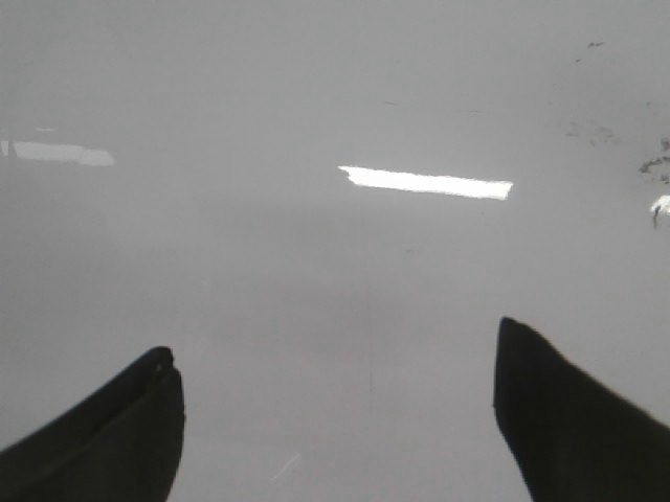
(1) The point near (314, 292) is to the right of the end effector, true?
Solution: no
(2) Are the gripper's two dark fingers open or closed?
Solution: The gripper's fingers are open, with a gap between them.
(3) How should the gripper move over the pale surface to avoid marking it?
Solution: Gently, without scraping it.
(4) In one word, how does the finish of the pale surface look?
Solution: Glossy
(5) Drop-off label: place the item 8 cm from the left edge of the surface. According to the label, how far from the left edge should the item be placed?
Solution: The item should be placed 8 cm from the left edge.
